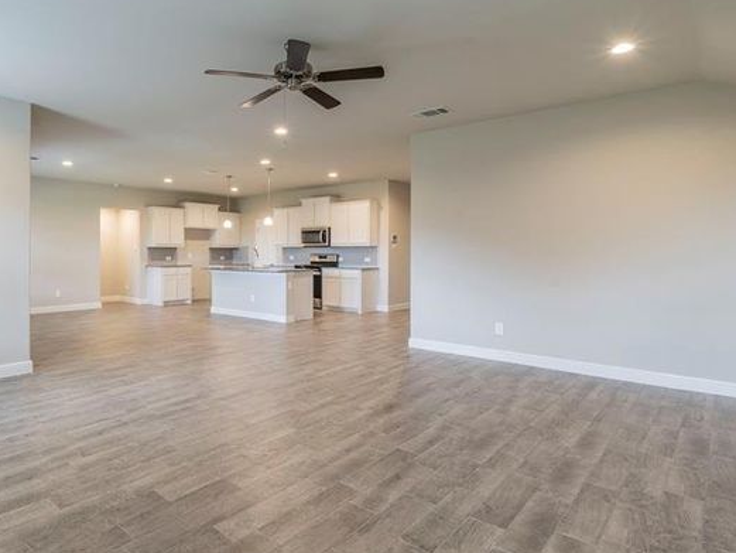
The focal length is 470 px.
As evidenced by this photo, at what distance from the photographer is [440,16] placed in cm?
311

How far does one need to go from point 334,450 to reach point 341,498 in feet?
1.87

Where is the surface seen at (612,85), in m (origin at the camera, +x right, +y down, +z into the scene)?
(2.08, -1.67, 4.63)

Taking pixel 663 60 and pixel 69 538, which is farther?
pixel 663 60

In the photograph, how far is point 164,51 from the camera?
10.9 feet

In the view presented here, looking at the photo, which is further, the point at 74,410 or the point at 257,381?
the point at 257,381

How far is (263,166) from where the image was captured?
25.8 ft

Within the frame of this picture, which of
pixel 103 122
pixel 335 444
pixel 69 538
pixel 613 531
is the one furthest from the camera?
pixel 103 122

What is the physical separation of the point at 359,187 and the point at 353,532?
27.7 ft

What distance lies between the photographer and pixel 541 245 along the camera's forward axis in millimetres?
5374

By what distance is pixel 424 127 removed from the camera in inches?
231

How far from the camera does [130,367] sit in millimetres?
4645

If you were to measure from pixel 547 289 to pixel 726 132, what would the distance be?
1.92 meters

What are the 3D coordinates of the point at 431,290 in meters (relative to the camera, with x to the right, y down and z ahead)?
(0.72, 0.19, 6.08)

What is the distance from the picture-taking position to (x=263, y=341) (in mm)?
6285

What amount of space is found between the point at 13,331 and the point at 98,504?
10.1 ft

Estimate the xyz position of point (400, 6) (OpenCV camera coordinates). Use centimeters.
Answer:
(15, -162, 295)

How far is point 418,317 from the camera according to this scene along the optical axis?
243 inches

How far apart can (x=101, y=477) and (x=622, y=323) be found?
469 centimetres

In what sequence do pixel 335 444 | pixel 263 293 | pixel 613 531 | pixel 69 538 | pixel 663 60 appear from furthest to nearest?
pixel 263 293 → pixel 663 60 → pixel 335 444 → pixel 613 531 → pixel 69 538

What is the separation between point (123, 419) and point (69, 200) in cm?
767

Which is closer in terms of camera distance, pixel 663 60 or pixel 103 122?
pixel 663 60

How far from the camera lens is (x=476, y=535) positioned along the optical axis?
6.89 feet
